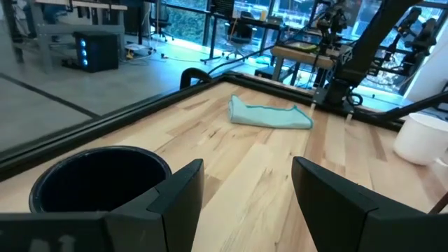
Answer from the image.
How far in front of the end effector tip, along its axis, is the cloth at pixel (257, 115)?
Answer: approximately 0.426 meters
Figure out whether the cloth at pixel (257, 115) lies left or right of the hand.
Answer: right
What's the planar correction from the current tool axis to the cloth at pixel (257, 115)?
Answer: 0.062 meters right, 0.102 meters down
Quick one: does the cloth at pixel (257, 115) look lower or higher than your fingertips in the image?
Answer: higher
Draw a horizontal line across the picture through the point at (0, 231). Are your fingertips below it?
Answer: no
